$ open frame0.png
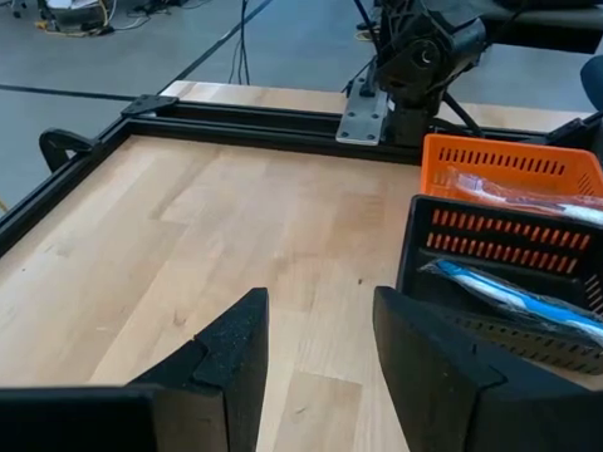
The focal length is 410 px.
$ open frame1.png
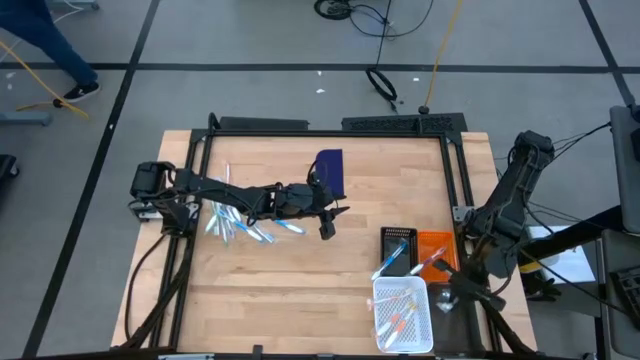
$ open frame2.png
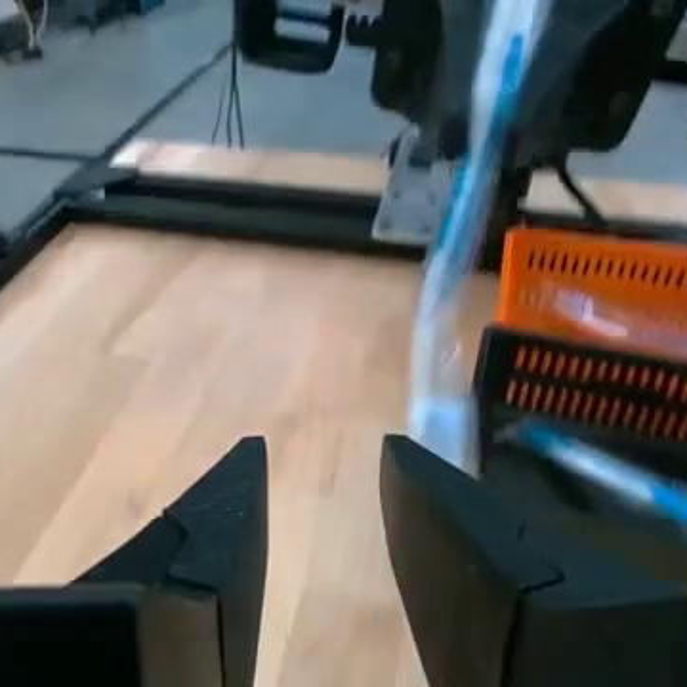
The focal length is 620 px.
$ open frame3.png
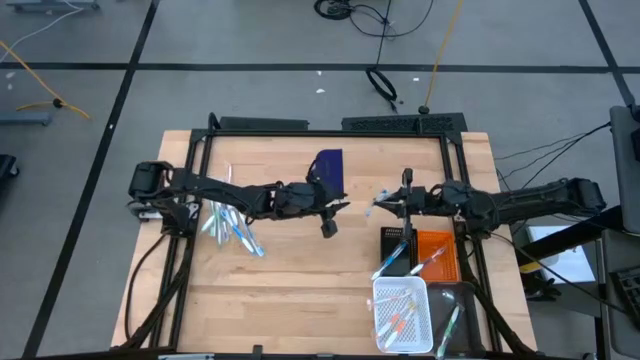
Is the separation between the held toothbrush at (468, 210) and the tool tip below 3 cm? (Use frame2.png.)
no
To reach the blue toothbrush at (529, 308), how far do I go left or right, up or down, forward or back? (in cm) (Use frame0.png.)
It's 15.8 cm right, 8.8 cm down and 14.3 cm forward.
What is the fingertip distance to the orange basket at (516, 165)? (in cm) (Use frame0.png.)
The gap is 37.2 cm.
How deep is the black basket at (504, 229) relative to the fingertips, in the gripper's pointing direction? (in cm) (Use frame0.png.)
20.8 cm or so.
